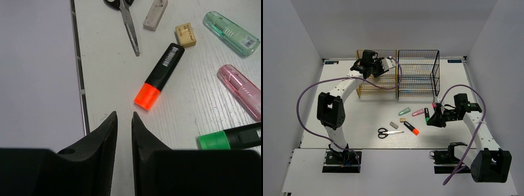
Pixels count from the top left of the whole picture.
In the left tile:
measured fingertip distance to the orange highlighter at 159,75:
14.2 cm
